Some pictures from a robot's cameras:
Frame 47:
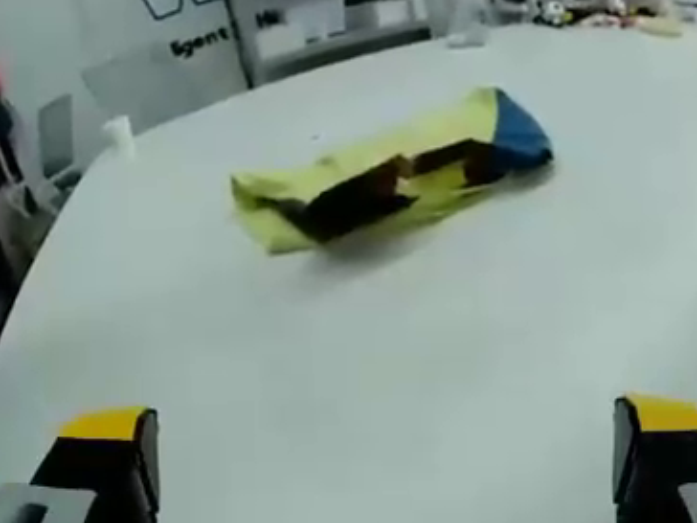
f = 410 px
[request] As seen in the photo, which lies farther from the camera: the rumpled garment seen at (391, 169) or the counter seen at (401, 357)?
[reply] the rumpled garment
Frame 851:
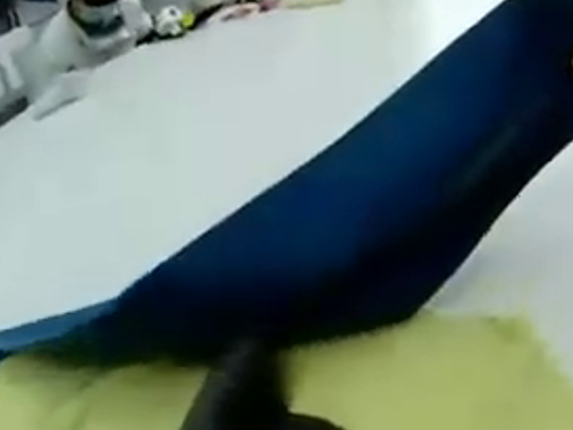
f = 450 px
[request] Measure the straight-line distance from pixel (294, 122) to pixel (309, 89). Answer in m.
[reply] 0.095 metres
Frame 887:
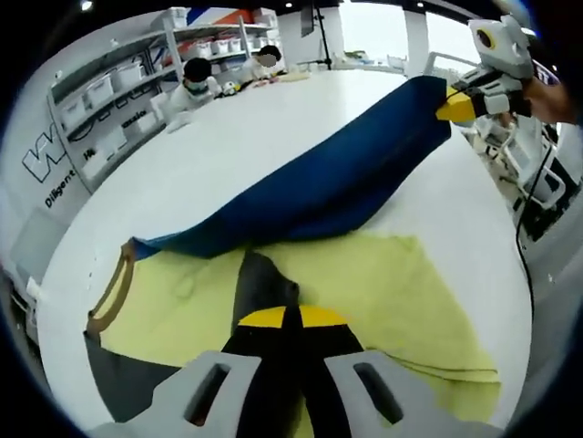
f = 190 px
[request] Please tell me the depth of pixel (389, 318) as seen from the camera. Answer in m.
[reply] 0.112 metres
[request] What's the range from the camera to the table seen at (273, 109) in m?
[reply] 0.488 metres
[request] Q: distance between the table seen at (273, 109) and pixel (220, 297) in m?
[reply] 0.509 metres
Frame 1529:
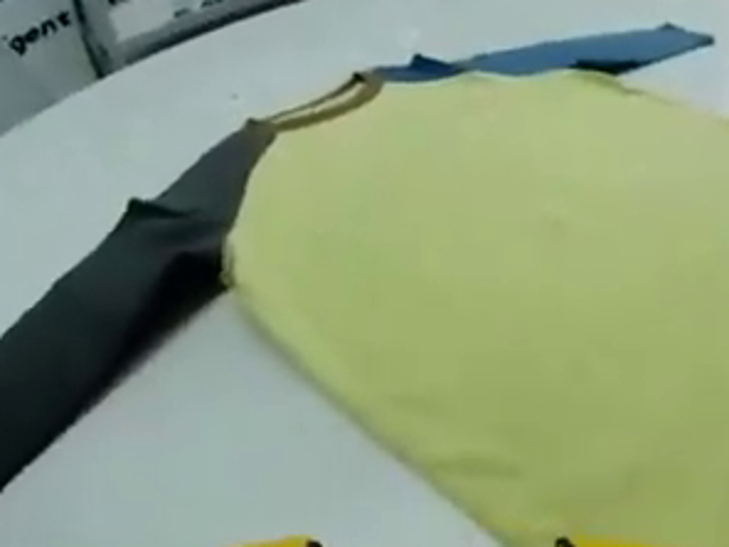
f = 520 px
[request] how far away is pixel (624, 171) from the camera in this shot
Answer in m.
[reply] 0.280 metres
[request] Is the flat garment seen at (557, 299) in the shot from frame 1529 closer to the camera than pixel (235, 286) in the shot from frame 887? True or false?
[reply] false
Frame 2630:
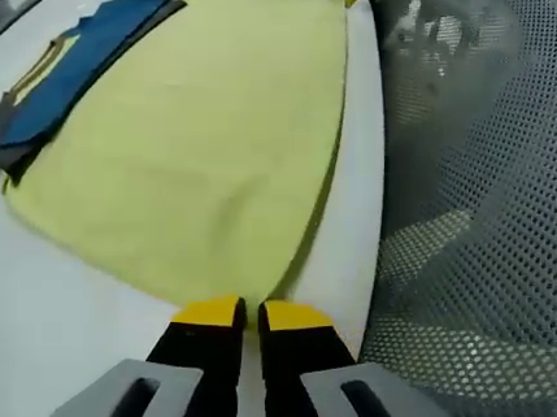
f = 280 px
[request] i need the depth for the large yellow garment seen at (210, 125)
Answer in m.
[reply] 0.174 metres
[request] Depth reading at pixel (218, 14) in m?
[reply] 0.249 metres
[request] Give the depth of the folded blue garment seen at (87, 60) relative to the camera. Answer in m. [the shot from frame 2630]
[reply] 0.222 metres
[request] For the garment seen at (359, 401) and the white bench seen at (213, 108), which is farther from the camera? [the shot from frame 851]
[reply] the white bench
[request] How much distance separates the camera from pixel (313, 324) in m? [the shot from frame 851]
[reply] 0.187 metres
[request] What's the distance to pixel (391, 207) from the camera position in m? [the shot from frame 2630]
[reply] 0.153 metres
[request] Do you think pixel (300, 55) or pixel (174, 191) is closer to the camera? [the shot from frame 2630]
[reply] pixel (174, 191)
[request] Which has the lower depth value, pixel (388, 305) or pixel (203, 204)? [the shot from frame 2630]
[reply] pixel (388, 305)
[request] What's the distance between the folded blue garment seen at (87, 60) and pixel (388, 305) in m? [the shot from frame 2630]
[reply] 0.357 metres
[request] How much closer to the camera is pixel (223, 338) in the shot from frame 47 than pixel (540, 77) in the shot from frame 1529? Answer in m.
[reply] 0.137 metres
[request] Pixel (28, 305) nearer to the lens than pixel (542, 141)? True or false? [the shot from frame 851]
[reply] false
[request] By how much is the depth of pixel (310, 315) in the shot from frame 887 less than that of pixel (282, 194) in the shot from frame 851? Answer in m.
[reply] 0.085 metres
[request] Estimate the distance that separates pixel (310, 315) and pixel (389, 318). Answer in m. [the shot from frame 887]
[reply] 0.066 metres
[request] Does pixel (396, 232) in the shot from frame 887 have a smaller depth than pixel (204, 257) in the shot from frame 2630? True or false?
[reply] false
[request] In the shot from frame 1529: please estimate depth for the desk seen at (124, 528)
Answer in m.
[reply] 0.161 metres
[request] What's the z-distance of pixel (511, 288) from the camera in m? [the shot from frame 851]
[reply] 0.187 metres
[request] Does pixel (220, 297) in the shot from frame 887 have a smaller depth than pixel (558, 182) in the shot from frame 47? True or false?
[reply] true
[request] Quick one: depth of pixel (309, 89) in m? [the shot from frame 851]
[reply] 0.474 metres
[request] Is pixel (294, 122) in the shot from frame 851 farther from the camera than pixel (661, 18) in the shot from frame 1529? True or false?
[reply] false
